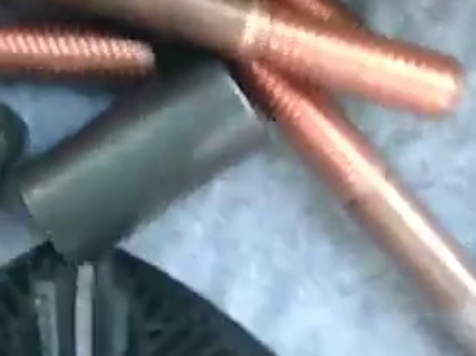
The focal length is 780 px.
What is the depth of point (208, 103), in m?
0.112
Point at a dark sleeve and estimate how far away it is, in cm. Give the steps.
Position in the image: (132, 161)
Endpoints: (35, 227), (239, 89)
Size in the image = √((239 − 35)² + (227 − 89)²) = 246 px
Actual size ≈ 3.6 cm
Depth = focal length × actual size / size in the image = 780 × 3.6 / 246 = 11.4 cm
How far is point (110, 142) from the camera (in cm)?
11.4
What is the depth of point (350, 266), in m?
0.125
